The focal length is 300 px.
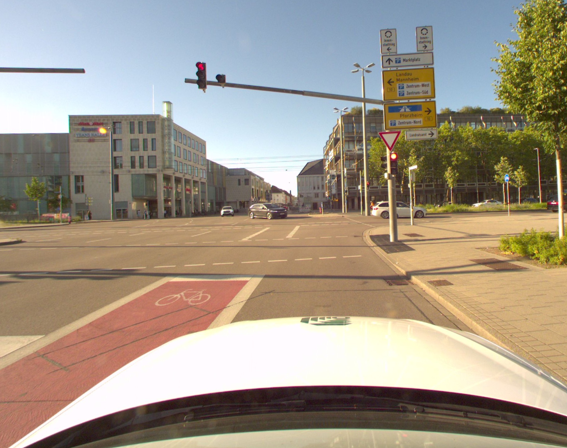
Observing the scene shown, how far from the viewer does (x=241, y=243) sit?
39.1 feet

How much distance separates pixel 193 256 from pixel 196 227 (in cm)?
1308

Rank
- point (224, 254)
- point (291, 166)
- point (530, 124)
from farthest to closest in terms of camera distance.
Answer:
point (291, 166)
point (224, 254)
point (530, 124)

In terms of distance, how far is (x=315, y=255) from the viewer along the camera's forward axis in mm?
8776

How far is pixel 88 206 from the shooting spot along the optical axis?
216ft

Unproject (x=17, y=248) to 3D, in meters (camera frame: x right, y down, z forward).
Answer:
(-10.04, 0.85, 13.14)

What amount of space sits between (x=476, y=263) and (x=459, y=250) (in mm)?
1772

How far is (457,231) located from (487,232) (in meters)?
1.30

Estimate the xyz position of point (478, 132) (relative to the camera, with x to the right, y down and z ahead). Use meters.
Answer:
(36.21, -16.55, 50.81)

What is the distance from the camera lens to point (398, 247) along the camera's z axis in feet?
30.5

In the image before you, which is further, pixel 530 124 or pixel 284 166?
pixel 284 166

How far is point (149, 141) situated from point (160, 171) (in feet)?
20.4

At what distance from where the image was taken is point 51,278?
7282 mm

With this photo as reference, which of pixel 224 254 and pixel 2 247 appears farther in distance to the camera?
pixel 2 247

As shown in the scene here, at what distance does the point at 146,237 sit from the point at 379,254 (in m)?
12.4

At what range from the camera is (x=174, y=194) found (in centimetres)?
7067

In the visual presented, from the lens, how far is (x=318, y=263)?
7.59m

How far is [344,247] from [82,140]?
2797 inches

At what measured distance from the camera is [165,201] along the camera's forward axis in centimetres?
7999

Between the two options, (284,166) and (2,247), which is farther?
(284,166)

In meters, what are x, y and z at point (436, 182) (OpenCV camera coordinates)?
(36.47, -9.56, 67.35)

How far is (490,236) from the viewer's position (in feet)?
33.1

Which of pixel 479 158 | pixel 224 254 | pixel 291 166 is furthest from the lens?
pixel 479 158
